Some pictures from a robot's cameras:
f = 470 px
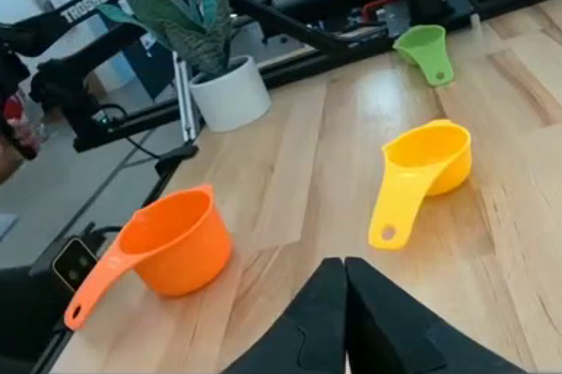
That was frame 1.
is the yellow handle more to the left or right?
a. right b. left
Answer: a.
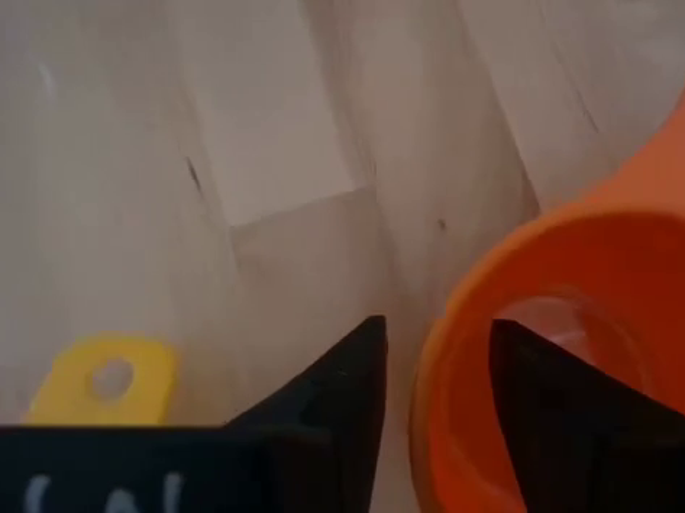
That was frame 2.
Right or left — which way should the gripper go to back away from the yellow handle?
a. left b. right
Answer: b.
